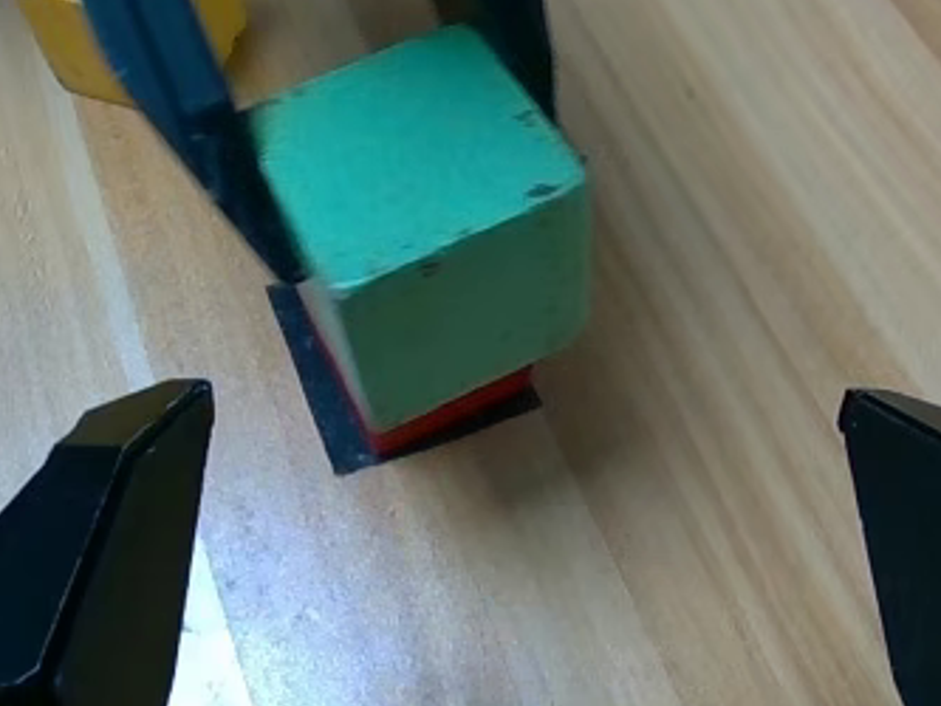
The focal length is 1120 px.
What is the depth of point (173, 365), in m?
0.26
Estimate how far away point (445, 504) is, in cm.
24.4
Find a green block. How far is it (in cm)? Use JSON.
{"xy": [428, 187], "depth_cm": 16.3}
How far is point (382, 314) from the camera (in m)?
0.16
